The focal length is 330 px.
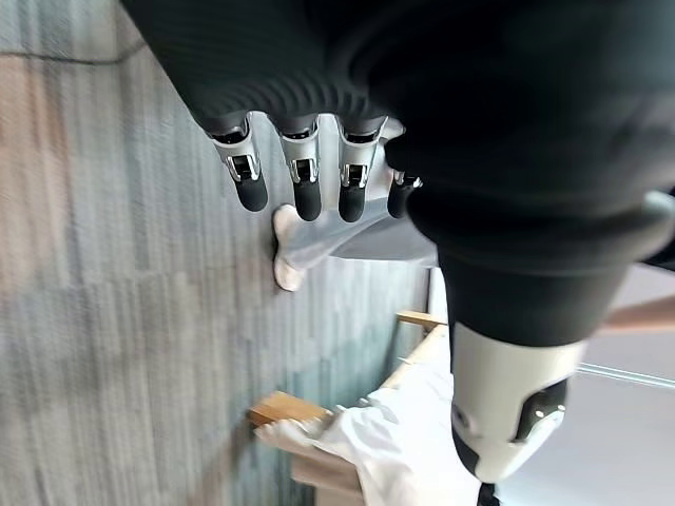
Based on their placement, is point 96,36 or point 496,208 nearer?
point 496,208

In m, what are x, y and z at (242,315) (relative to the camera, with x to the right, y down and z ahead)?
(-0.264, 0.112, 0.848)

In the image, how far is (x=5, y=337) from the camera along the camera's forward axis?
1.554 feet

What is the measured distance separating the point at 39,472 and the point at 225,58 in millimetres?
743

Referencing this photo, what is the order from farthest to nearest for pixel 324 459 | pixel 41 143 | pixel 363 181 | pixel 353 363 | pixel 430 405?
pixel 353 363, pixel 430 405, pixel 324 459, pixel 41 143, pixel 363 181

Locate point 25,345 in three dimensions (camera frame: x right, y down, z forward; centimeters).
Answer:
(-48.2, 11.0, 49.5)

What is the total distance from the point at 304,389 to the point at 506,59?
3.799ft

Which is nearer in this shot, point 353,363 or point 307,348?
point 307,348

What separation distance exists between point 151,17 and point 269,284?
2.870ft

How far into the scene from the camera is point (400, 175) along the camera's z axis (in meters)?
0.156

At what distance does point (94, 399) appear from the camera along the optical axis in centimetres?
58.2

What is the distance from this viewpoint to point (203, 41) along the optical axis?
0.071 m

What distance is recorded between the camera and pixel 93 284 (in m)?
0.563

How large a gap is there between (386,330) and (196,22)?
1644mm

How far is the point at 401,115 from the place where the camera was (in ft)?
0.220

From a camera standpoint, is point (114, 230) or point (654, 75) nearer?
point (654, 75)

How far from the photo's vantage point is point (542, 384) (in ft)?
0.258

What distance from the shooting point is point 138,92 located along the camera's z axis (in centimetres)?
58.0

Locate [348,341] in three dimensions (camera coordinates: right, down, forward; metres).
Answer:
(0.016, 0.280, 1.337)

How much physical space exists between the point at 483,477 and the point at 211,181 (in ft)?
2.470

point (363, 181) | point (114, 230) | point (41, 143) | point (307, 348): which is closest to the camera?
point (363, 181)

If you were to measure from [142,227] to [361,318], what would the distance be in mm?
953

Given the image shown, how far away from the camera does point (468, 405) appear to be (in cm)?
9.2
